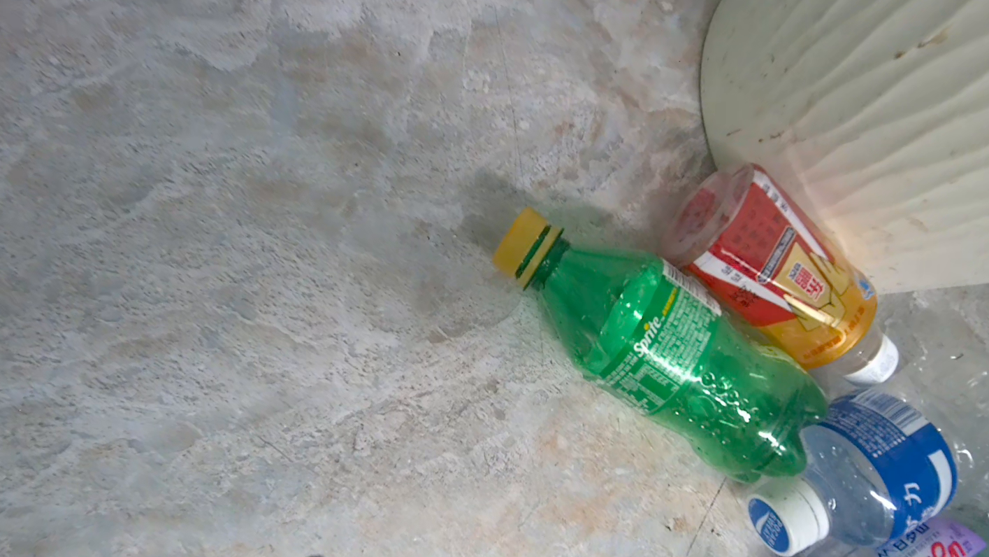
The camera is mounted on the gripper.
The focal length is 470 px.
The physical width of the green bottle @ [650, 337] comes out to 57 mm.
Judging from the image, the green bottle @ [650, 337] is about 150 mm long.
